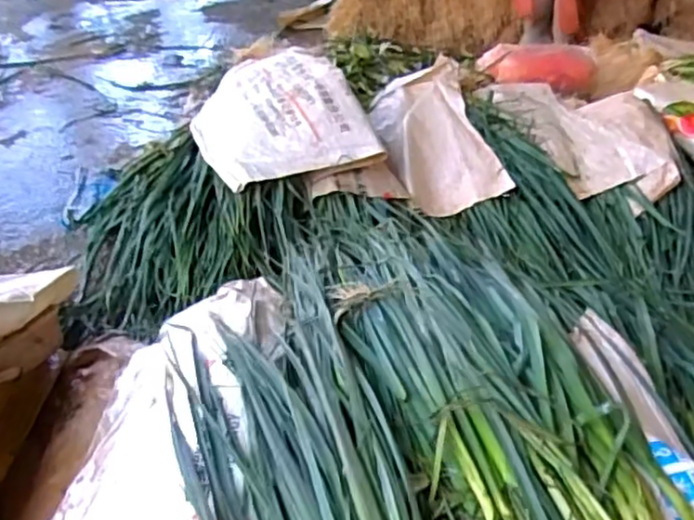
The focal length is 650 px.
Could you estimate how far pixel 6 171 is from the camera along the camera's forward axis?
1790 mm

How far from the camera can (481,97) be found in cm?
161.4

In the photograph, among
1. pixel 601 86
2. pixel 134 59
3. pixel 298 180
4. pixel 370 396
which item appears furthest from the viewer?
pixel 134 59

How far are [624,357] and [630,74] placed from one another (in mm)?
1612

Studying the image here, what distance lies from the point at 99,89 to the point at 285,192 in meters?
1.42

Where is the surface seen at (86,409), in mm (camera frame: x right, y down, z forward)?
(-337, 195, 846)

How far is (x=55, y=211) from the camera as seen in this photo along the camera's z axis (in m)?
1.62

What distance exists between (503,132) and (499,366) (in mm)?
877

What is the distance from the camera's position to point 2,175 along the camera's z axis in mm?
1773

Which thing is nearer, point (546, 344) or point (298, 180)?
point (546, 344)

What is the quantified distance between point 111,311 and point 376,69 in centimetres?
126.2

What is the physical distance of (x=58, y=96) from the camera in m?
2.27

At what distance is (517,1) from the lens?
8.519 feet

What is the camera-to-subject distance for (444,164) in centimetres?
138.4

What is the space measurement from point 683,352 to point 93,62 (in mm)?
2367

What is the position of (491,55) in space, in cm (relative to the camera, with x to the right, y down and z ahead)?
(47.7, -67.5, 214.8)

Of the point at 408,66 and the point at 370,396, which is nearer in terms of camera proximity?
the point at 370,396

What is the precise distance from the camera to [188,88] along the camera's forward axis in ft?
7.67

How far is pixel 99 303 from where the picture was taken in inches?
48.17

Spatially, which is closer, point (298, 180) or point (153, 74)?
point (298, 180)

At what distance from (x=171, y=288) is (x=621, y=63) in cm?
170.0

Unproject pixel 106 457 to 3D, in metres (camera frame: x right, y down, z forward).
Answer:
(-0.266, 0.218, 0.721)

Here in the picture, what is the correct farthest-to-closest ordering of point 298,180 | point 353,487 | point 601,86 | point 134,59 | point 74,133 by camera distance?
point 134,59, point 601,86, point 74,133, point 298,180, point 353,487
